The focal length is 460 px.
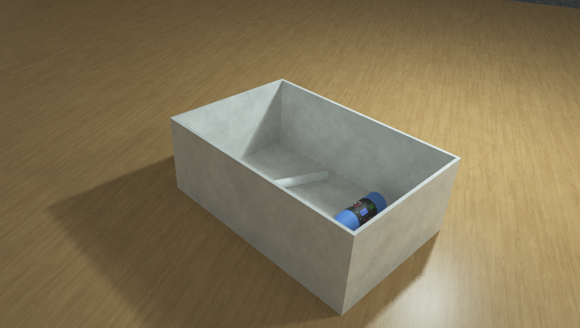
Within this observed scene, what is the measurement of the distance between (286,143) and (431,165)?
0.527 m

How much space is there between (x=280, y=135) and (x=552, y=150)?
924 mm

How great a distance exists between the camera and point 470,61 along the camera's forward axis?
2.271 m

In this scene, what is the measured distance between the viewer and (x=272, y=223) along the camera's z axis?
3.344 ft

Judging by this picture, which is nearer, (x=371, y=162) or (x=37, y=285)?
(x=37, y=285)

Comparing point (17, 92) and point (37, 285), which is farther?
point (17, 92)

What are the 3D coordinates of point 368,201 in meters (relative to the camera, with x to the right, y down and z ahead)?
(0.202, 0.097, 1.183)

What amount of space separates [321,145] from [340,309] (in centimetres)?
56.8

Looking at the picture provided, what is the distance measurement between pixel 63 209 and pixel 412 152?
908mm

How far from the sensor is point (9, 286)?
0.983 meters

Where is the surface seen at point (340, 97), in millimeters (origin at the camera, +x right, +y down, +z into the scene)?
(201, -267, 1853)

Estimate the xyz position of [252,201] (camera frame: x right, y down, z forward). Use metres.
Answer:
(-0.084, 0.086, 1.045)

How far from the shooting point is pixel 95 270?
103.2 centimetres

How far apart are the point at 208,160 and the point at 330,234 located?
1.265ft

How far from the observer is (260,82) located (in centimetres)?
194.2

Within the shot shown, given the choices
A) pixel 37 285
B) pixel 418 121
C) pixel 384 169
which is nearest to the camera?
pixel 37 285

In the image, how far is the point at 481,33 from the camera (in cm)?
266.1

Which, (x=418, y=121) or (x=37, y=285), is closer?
(x=37, y=285)

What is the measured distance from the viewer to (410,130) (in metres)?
1.648

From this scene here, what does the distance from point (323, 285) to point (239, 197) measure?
28.0 cm

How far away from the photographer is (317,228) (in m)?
0.910

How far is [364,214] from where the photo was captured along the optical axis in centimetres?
115.5

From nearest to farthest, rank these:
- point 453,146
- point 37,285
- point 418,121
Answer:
point 37,285, point 453,146, point 418,121
